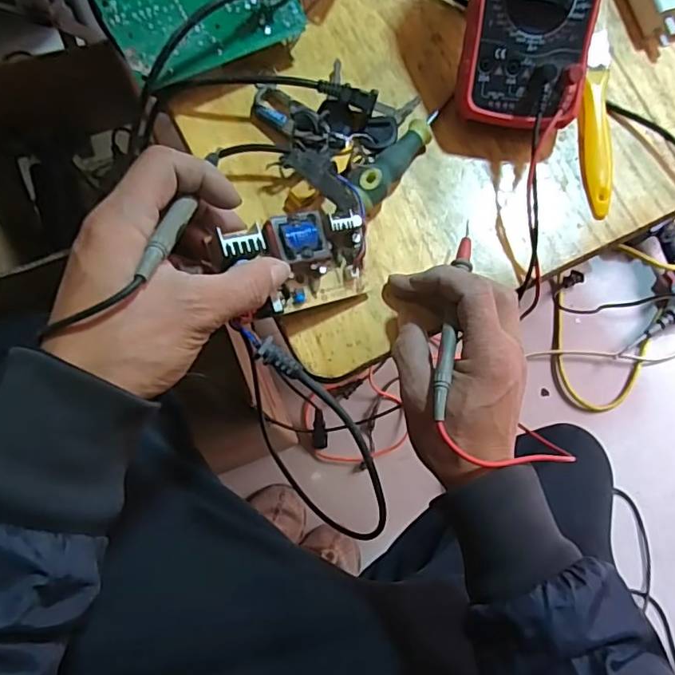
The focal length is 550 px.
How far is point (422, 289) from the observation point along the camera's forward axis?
353 millimetres

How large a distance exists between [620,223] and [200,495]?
378mm

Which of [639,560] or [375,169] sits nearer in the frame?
[375,169]

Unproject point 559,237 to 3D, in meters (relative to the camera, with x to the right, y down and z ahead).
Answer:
(0.164, -0.073, 0.400)

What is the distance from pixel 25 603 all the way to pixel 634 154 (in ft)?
1.548

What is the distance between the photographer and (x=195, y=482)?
0.434 meters

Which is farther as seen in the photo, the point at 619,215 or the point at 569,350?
the point at 569,350

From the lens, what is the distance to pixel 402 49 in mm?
440

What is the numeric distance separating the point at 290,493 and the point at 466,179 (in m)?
0.590

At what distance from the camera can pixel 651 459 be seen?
0.876 m

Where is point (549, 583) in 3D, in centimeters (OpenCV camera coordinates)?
(12.1, 14.0, 29.3)

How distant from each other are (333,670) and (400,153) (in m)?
0.381

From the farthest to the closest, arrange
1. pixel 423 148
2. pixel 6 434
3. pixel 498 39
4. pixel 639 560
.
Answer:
pixel 639 560
pixel 423 148
pixel 498 39
pixel 6 434

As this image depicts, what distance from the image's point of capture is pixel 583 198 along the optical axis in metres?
0.408

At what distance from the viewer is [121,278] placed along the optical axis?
278 mm

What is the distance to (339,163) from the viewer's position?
0.393 meters

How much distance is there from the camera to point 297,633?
0.408m

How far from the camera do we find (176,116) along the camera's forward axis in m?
0.428

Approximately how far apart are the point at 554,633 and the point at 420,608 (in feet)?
0.535

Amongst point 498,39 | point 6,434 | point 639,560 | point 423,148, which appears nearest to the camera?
point 6,434

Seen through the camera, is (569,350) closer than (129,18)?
No

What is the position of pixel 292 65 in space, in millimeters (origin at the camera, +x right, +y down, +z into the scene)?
(-30, -198, 437)

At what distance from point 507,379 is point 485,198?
15.6cm
